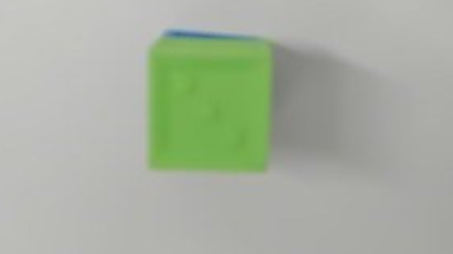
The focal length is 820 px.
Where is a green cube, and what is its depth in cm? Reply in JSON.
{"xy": [209, 81], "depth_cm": 35.5}
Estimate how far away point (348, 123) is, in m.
0.466
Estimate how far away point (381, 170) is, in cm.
47.3
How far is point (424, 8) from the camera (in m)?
0.449
